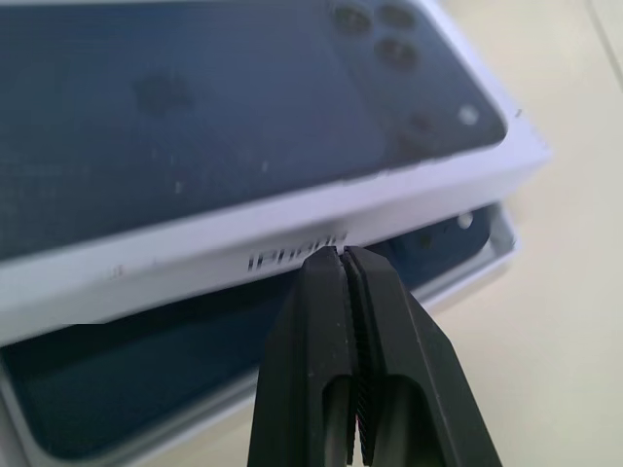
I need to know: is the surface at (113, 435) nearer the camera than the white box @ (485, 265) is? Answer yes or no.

Yes.

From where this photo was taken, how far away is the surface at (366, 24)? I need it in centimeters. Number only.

13

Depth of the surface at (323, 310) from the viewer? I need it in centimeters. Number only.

7

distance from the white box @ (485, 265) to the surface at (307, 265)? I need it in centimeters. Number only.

10

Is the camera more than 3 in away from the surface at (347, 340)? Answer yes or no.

No.

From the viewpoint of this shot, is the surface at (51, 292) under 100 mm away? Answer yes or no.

Yes.

